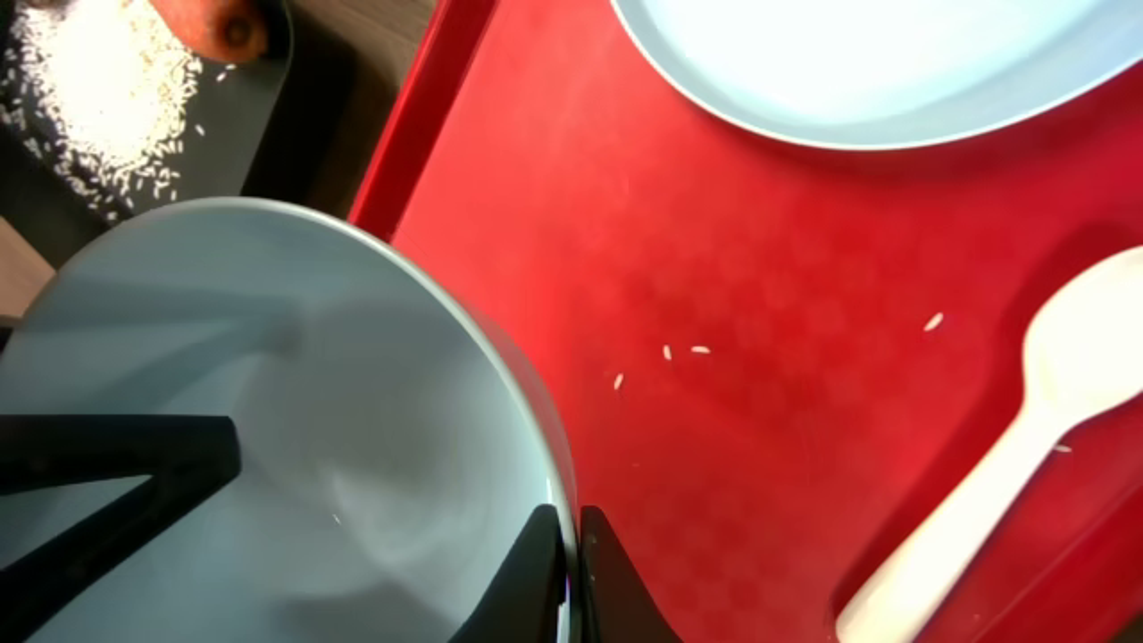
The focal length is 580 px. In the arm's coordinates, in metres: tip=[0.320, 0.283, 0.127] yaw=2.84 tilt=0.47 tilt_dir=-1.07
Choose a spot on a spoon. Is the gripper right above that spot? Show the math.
Spoon: at (1084, 331)
Where the gripper would land: (688, 377)
Gap right in the image ~ 0.116 m
Gap up in the image ~ 0.026 m
Image right, in the arm's axes = (cos(yaw), sin(yaw)) = (cos(2.84), sin(2.84)) = (-0.955, 0.297)
Image up, in the arm's axes = (-sin(yaw), cos(yaw)) = (-0.297, -0.955)
Move = gap right * image right + gap up * image up = 0.116 * (-0.955, 0.297) + 0.026 * (-0.297, -0.955) = (-0.119, 0.010) m
New position = tip + move = (0.320, 0.283) + (-0.119, 0.010) = (0.201, 0.293) m
Distance to move = sqrt((-0.119)**2 + 0.010**2) = 0.119 m
Lined up (within 0.02 m)? 0.119 >= 0.02, so no
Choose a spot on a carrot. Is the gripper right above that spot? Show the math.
Carrot: at (224, 33)
Where the gripper would land: (688, 377)
Gap right in the image ~ -0.201 m
Gap up in the image ~ 0.143 m
Image right, in the arm's axes = (cos(yaw), sin(yaw)) = (cos(2.84), sin(2.84)) = (-0.955, 0.297)
Image up, in the arm's axes = (-sin(yaw), cos(yaw)) = (-0.297, -0.955)
Move = gap right * image right + gap up * image up = -0.201 * (-0.955, 0.297) + 0.143 * (-0.297, -0.955) = (0.149, -0.196) m
New position = tip + move = (0.320, 0.283) + (0.149, -0.196) = (0.469, 0.087) m
Distance to move = sqrt(0.149**2 + (-0.196)**2) = 0.246 m
Lined up (within 0.02 m)? 0.246 >= 0.02, so no
